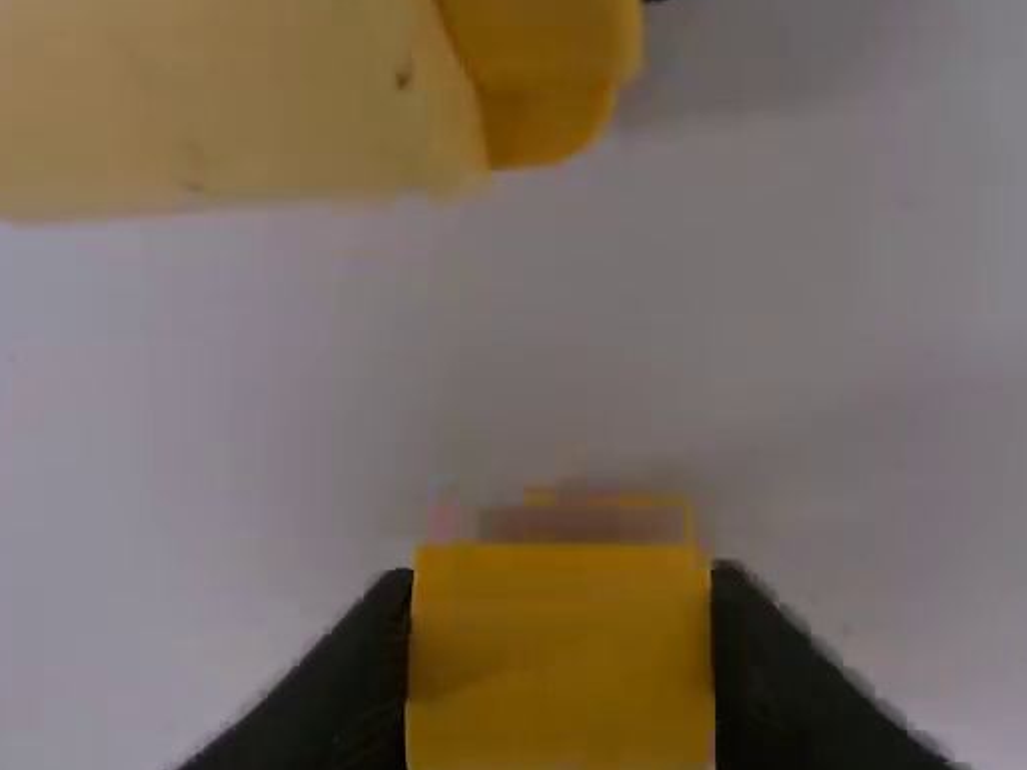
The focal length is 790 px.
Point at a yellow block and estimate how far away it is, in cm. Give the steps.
Location: (560, 693)
Edge pixels: (408, 667), (712, 667)
Span in the image = 712 - 408 = 304 px
Actual span ≈ 3.1 cm
Depth = focal length · actual span / span in the image = 790 · 3.1 / 304 = 8.1 cm
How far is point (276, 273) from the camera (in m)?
0.084
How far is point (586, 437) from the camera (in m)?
0.091
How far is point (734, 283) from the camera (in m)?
0.081
